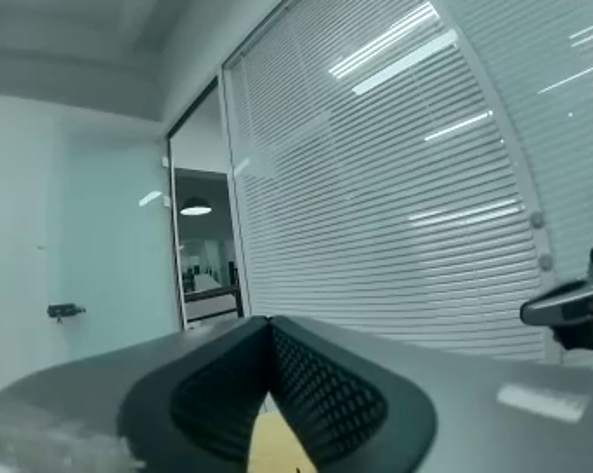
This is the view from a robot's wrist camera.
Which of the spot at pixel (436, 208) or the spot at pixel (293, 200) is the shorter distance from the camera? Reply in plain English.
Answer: Should be the spot at pixel (436, 208).
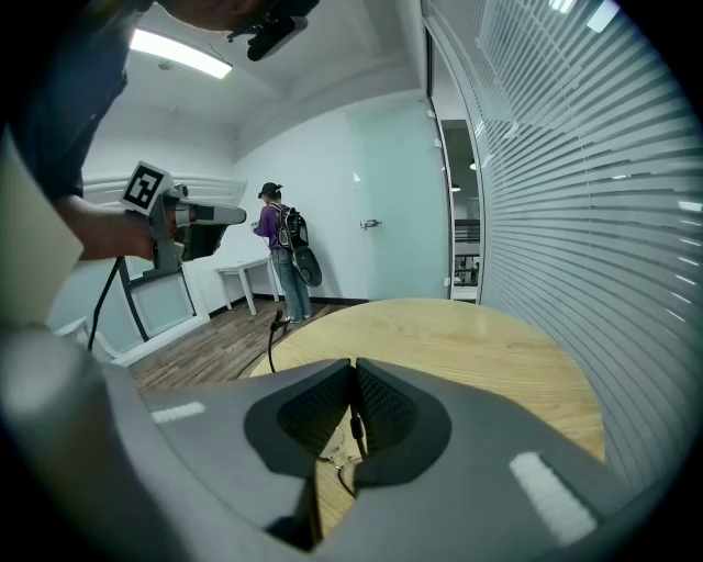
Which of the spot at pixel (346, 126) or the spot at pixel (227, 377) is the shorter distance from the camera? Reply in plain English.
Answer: Should be the spot at pixel (227, 377).
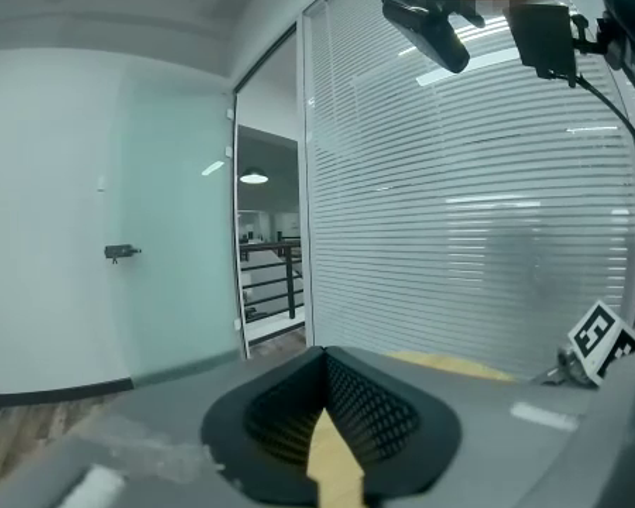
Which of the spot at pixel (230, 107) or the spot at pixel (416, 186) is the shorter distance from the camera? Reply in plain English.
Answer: Should be the spot at pixel (416, 186).
